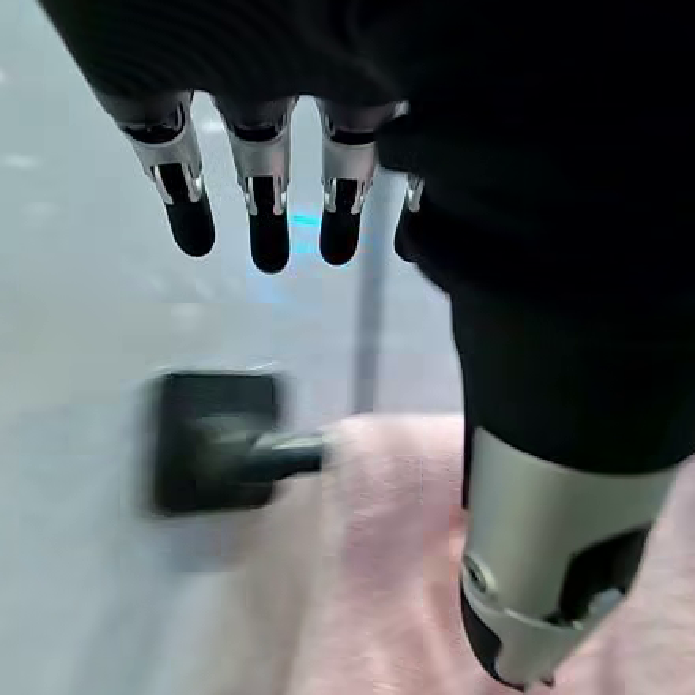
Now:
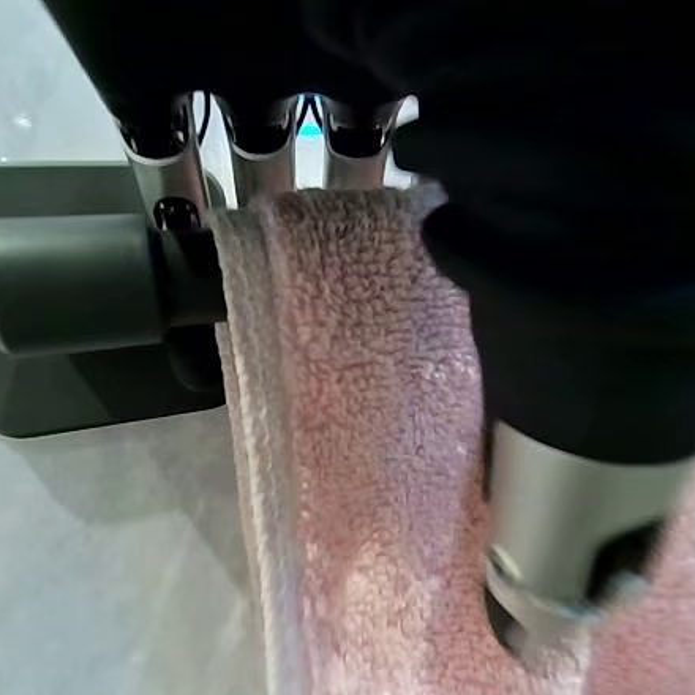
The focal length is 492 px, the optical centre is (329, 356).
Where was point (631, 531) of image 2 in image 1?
on the gripper
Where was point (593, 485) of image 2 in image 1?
on the gripper
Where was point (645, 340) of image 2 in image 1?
on the gripper
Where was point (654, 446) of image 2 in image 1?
on the gripper
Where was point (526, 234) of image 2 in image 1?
on the gripper
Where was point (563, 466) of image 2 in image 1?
on the gripper
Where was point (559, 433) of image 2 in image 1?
on the gripper
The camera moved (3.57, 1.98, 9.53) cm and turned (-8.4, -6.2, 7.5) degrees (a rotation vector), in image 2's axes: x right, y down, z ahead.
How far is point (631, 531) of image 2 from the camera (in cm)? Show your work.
Match in image 1: it moves with the camera, so can't triangulate
Estimated depth ≈ 7.2 cm
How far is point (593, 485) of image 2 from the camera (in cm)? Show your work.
Match in image 1: it moves with the camera, so can't triangulate
Estimated depth ≈ 7.0 cm
